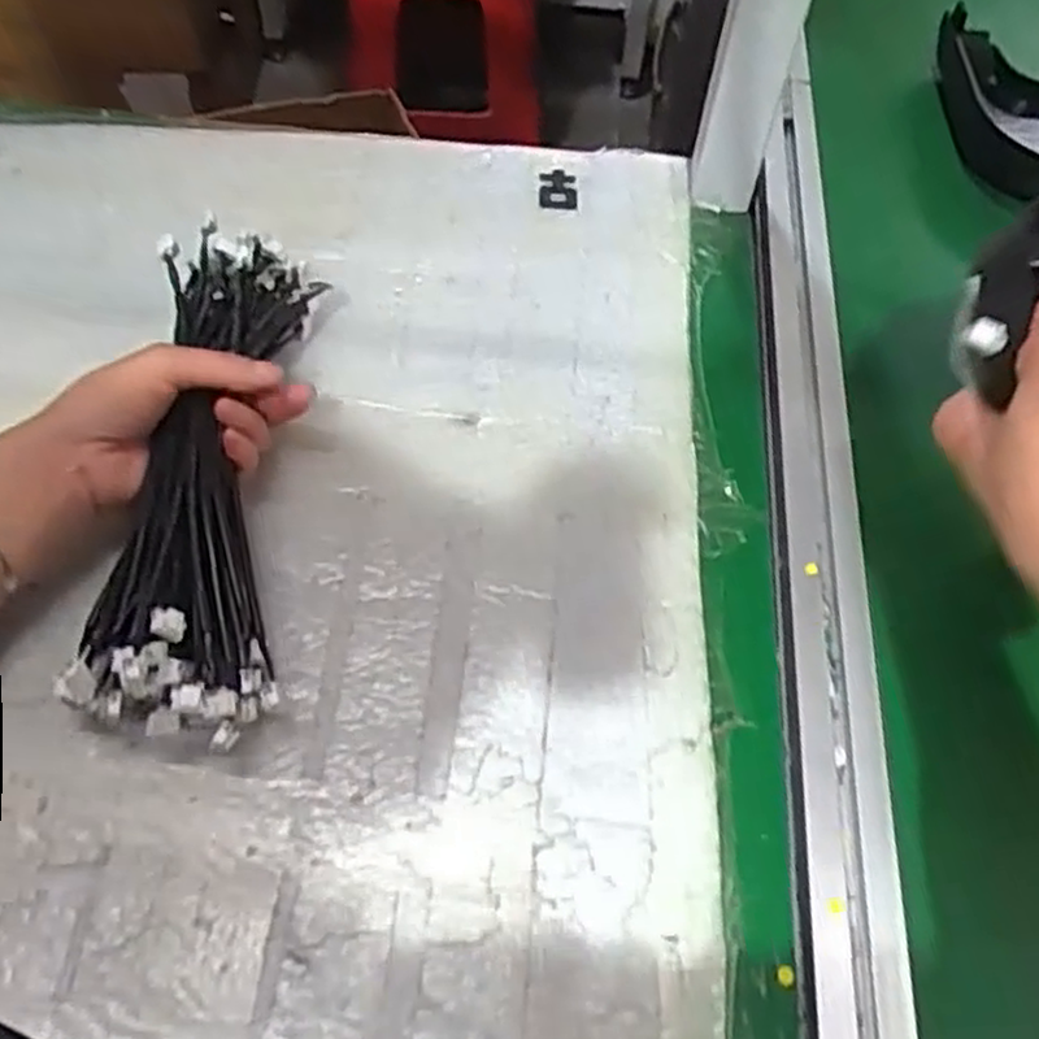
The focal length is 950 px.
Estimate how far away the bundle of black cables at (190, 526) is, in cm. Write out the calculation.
Opposite edges: (272, 245), (154, 733)
Real size ~ 24.2 cm
Size in pixels = sqrt((272 - 154)**2 + (733 - 245)**2) = 502 px
Depth = focal length * real size / size in pixels = 950 * 24.2 / 502 = 45.8 cm
